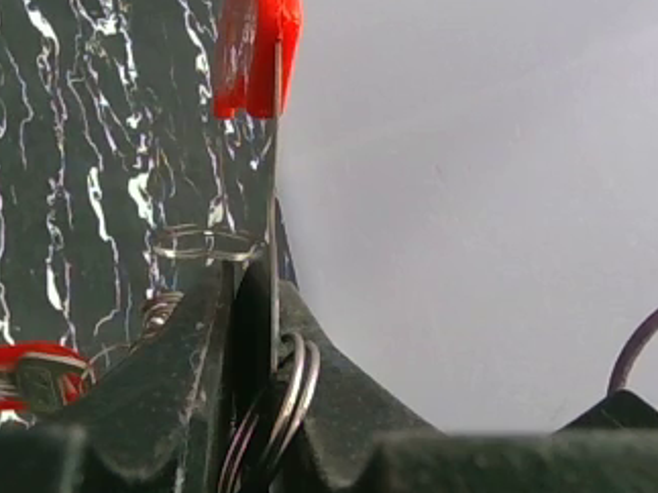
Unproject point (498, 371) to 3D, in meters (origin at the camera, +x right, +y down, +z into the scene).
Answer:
(0.152, 0.112, 0.746)

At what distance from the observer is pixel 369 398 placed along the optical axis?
9.2 centimetres

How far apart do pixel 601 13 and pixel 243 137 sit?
13.72 inches

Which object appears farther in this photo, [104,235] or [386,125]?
[386,125]

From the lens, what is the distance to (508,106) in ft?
2.494

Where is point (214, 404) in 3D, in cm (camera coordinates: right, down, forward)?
(-1.3, 1.7, 8.8)

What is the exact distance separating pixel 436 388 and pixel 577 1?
0.381 meters

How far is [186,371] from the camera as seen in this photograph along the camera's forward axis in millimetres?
98

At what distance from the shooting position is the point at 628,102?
28.26 inches

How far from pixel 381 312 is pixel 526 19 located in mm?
312

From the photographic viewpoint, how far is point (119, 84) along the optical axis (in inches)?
23.22

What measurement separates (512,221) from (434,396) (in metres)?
0.178

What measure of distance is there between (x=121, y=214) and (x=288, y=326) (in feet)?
1.492

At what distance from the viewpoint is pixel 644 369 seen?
69.3 cm

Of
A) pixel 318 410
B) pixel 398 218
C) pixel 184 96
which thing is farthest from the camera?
pixel 398 218

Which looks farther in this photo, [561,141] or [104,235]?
[561,141]

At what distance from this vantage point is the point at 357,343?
0.799 metres

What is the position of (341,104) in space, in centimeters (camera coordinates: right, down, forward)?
(1.2, -14.8, 83.0)

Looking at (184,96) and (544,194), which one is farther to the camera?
(544,194)

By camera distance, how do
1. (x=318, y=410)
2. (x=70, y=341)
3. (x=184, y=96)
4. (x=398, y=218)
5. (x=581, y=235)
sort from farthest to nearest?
(x=398, y=218)
(x=581, y=235)
(x=184, y=96)
(x=70, y=341)
(x=318, y=410)

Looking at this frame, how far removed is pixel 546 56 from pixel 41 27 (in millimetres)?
459

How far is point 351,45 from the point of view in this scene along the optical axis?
2.733ft

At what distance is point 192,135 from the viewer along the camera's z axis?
67.1cm
